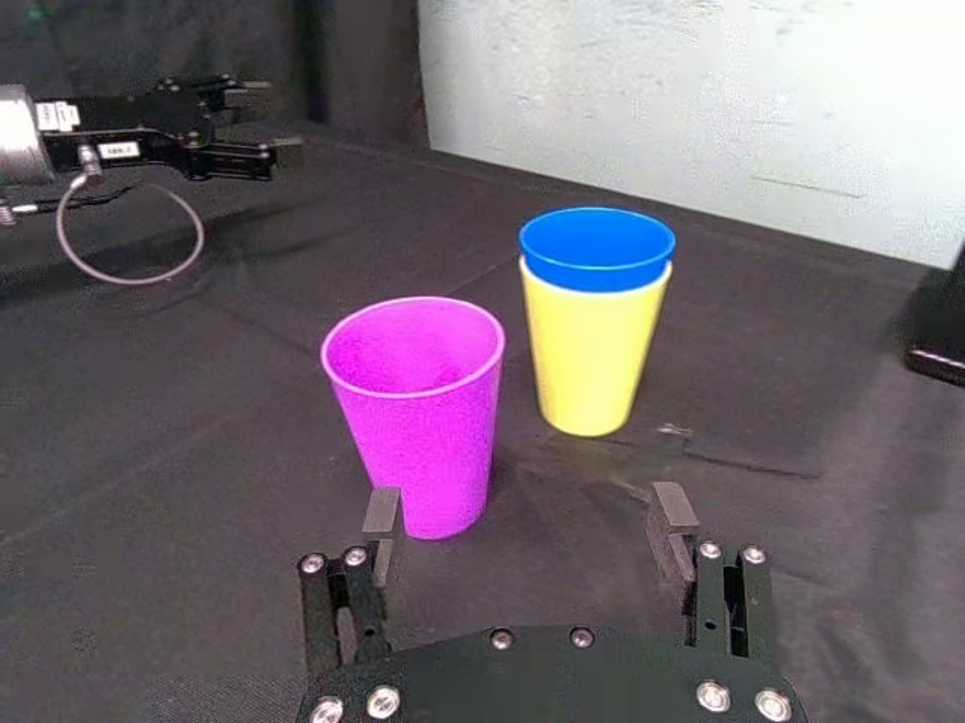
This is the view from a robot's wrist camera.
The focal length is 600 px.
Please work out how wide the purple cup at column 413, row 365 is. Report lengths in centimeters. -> 5.4
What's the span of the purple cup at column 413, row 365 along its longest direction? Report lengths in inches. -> 3.7
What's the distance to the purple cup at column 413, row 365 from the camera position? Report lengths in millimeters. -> 251
